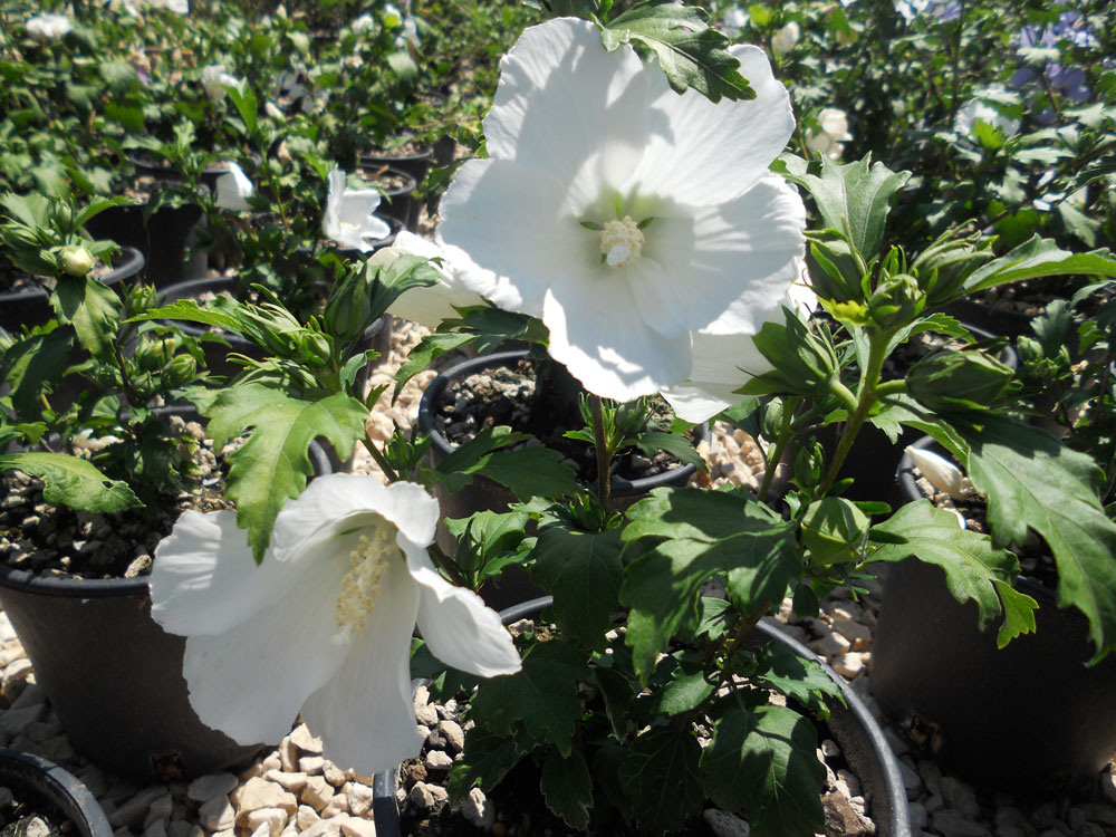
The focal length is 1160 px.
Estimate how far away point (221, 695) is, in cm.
35.3
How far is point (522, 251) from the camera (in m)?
0.356
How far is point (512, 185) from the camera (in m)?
0.350
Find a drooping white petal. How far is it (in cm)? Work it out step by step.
Location: (372, 688)
Endpoints: (352, 766), (403, 565)
Size in pixels = sqrt((403 - 352)^2 + (766 - 565)^2) = 207 px
Physical size ≈ 6.4 cm
Depth = focal length * physical size / size in pixels = 1160 * 6.4 / 207 = 35.9 cm
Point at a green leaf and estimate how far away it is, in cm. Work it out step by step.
Location: (696, 556)
Endpoints: (623, 603), (775, 516)
Size in pixels = sqrt((775 - 623)^2 + (603 - 516)^2) = 175 px
Physical size ≈ 5.2 cm
Depth = focal length * physical size / size in pixels = 1160 * 5.2 / 175 = 34.5 cm
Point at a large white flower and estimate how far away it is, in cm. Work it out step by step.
Location: (627, 205)
Endpoints: (500, 75), (748, 333)
Size in pixels = sqrt((748 - 500)^2 + (333 - 75)^2) = 358 px
Physical size ≈ 10.8 cm
Depth = focal length * physical size / size in pixels = 1160 * 10.8 / 358 = 35.0 cm
